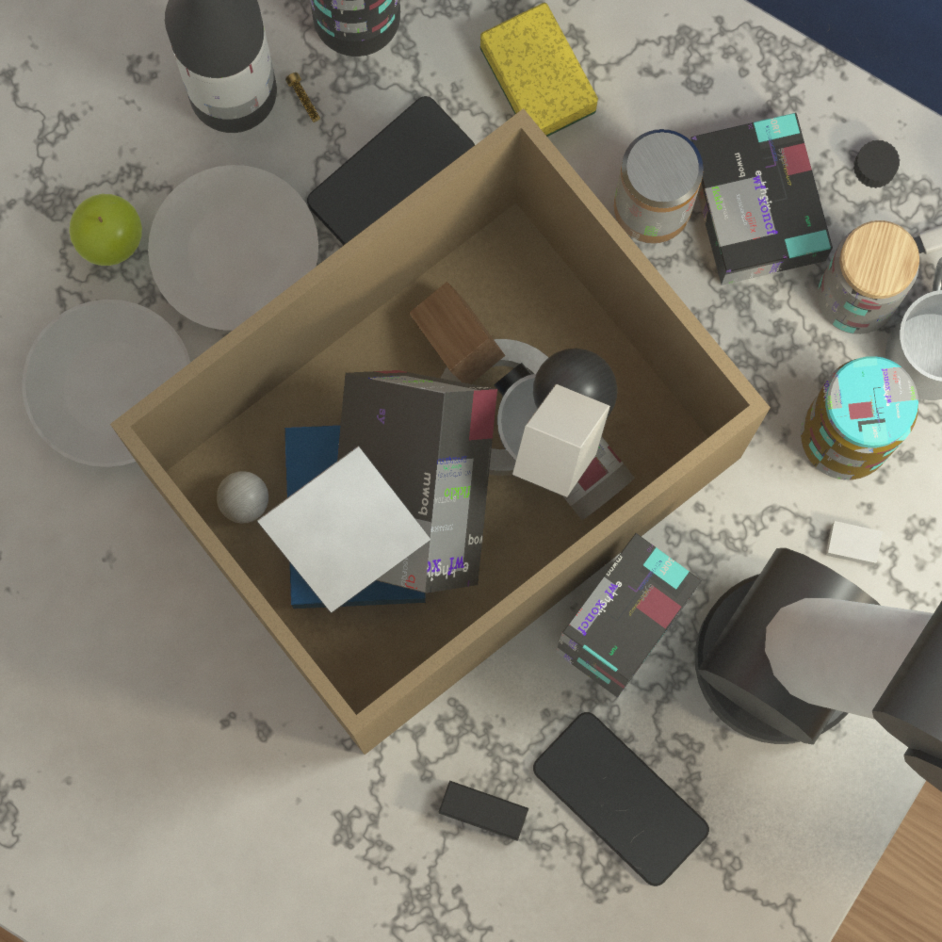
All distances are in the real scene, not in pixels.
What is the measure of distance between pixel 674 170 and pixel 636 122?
0.146 metres

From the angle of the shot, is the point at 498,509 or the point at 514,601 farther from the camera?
the point at 498,509

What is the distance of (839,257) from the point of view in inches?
84.99

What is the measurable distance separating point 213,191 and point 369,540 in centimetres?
38.3

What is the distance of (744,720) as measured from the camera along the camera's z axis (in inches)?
85.82

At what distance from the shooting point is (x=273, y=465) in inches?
88.46

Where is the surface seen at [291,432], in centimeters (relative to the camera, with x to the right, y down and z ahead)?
(-14.8, -3.2, 222.0)

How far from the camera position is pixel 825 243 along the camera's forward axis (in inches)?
88.01

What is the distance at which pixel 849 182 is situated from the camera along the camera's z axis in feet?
7.521

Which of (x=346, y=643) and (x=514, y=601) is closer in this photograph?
(x=514, y=601)

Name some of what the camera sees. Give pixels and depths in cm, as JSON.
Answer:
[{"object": "box", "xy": [560, 440], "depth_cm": 202.6}, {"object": "can", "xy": [657, 186], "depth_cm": 216.5}]

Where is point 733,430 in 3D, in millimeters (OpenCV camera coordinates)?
(198, -31, 2032)

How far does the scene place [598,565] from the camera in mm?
2195

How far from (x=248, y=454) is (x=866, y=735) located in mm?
563

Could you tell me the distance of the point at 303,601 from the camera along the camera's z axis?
219.7 cm

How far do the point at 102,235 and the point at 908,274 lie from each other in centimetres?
66.1

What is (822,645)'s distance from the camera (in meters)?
1.963

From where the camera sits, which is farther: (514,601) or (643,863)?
(643,863)
